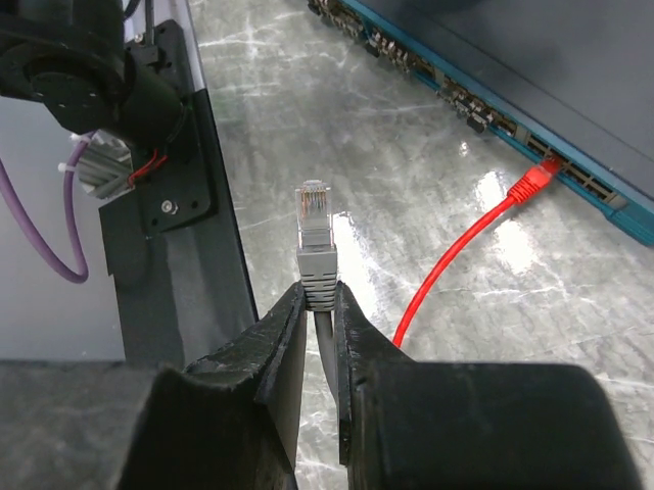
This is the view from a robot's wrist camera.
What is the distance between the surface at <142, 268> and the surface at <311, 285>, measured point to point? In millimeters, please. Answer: 247
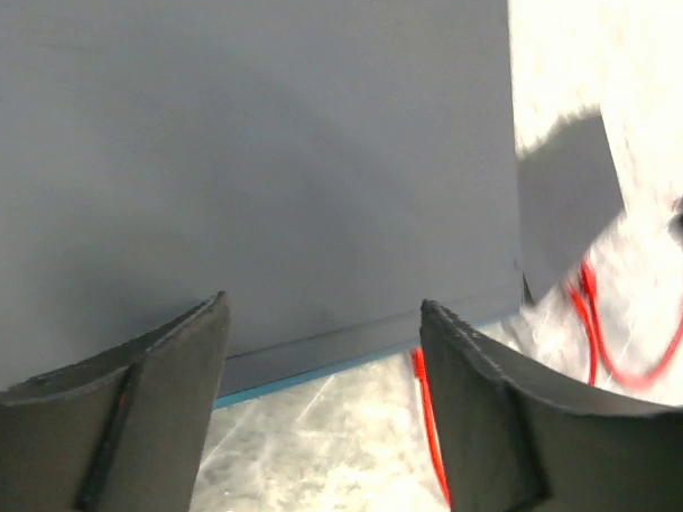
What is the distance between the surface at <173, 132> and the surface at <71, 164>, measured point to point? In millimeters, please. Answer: 38
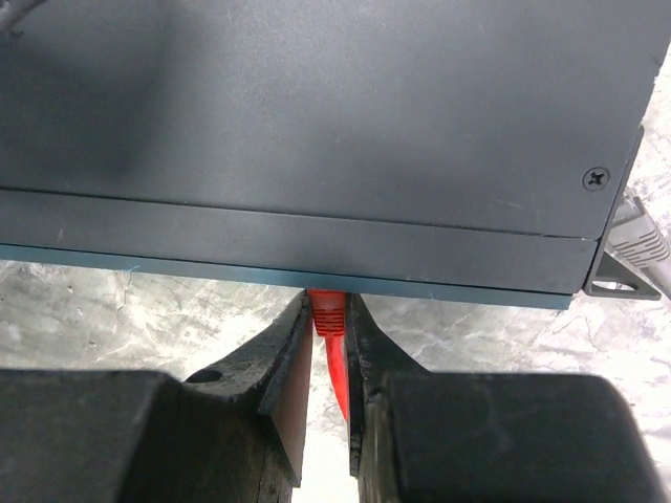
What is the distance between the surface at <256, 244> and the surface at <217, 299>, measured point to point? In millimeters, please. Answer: 68
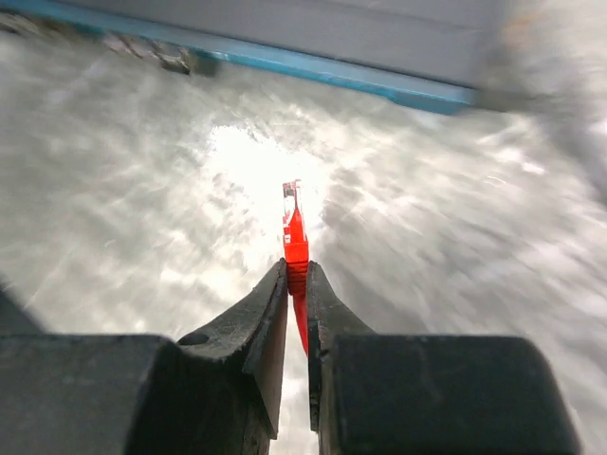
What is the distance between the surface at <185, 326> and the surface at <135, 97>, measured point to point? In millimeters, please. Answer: 126
